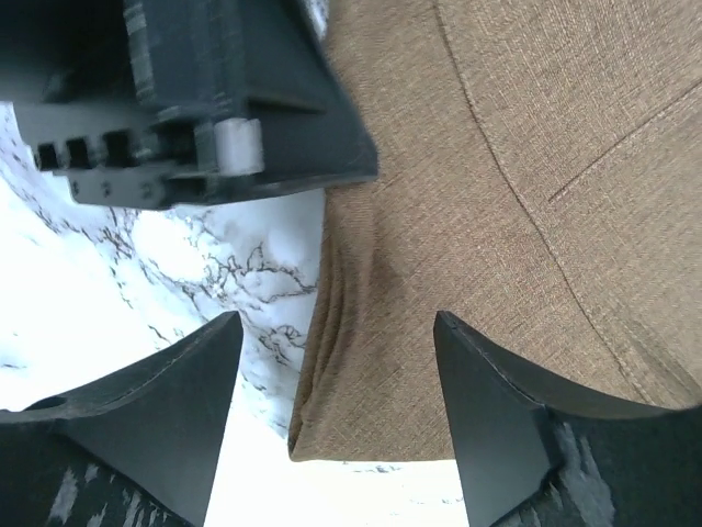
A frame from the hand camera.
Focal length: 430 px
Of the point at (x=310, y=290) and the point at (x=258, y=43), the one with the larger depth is the point at (x=310, y=290).
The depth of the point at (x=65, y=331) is 7 inches.
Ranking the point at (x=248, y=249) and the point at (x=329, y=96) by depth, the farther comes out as the point at (x=248, y=249).
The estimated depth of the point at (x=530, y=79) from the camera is 7 inches.
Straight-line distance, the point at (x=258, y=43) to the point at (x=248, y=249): 3 inches.
